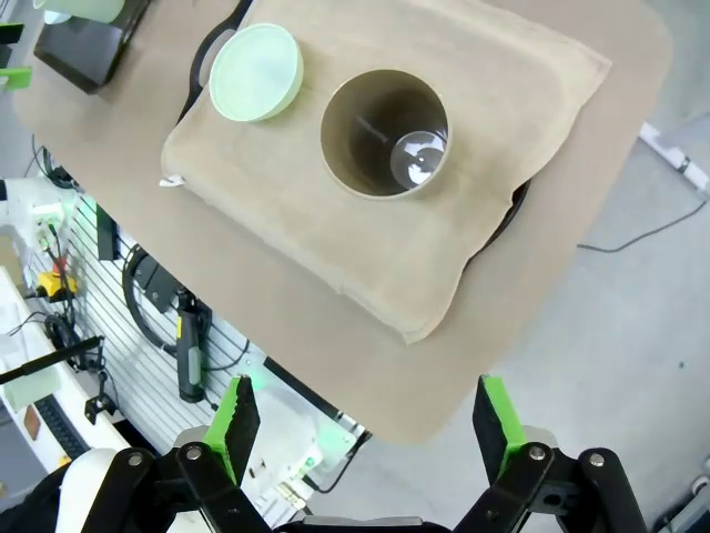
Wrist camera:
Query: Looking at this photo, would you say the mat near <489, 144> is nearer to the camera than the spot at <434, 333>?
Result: yes
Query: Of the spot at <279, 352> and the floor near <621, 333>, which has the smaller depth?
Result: the spot at <279, 352>
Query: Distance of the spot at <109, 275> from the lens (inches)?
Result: 30.4 inches
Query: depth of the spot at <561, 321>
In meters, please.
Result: 1.162 meters
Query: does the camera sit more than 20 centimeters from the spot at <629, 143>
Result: yes
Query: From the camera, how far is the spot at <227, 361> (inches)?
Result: 27.3 inches
